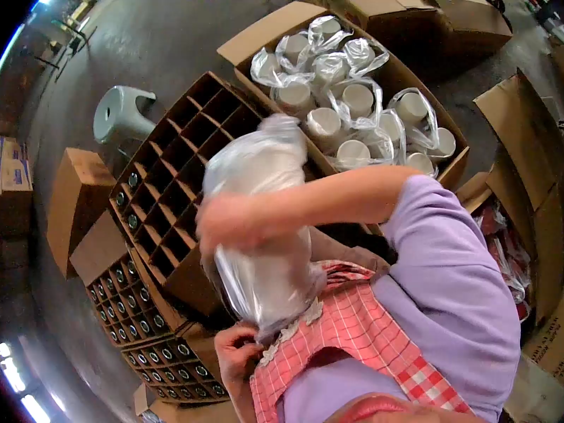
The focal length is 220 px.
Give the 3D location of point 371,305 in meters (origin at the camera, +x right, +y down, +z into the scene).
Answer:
(0.101, 0.108, 0.219)

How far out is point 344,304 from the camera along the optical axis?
258 mm

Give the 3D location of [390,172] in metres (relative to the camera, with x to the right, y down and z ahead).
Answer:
(0.138, -0.050, 0.252)

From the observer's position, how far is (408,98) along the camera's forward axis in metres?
0.519

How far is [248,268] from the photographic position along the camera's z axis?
0.296m

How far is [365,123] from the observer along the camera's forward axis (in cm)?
49.8

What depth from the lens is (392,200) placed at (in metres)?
0.251

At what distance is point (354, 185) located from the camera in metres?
0.246

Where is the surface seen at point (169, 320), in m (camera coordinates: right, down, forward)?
(-0.448, 0.423, 0.701)

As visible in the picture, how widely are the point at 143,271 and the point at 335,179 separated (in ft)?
2.571

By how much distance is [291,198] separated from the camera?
0.808ft

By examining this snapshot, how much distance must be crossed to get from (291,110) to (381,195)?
1.448ft

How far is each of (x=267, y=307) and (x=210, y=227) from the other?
0.136 metres

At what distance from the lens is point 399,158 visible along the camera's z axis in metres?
0.526

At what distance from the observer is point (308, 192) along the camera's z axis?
0.246m

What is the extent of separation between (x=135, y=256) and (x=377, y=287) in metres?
0.813

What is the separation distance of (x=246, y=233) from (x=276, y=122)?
161mm
